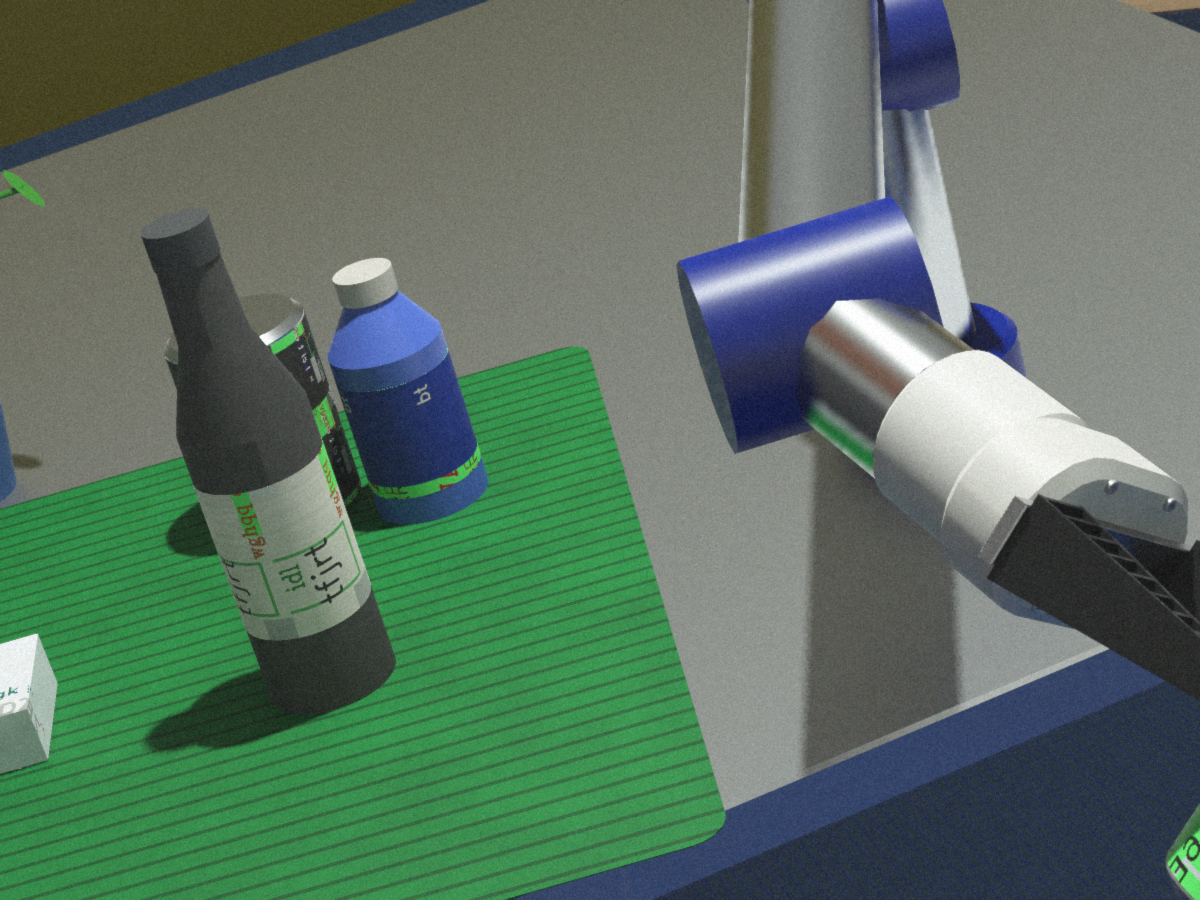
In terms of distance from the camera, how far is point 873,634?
45.38 inches

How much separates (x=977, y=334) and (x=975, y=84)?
0.451 metres

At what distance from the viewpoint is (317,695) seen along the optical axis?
1209 millimetres

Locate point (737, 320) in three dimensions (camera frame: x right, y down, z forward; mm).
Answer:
(47, -44, 922)

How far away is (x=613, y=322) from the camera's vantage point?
1526 mm

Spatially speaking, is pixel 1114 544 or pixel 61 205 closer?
pixel 1114 544

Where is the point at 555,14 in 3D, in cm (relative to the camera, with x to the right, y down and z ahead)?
(-3.5, -33.9, 209.6)

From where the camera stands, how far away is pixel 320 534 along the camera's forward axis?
118.3 centimetres

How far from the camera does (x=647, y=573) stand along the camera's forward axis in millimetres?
1251

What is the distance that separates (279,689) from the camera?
1.216 meters

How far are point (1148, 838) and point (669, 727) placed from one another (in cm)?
110.6

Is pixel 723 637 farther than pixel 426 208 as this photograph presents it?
No

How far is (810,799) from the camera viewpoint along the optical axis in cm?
107.8

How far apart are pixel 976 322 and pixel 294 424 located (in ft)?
1.170

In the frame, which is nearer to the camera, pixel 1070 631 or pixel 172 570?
pixel 1070 631

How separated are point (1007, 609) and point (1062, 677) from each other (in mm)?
258

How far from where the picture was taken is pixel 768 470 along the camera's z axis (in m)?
1.314
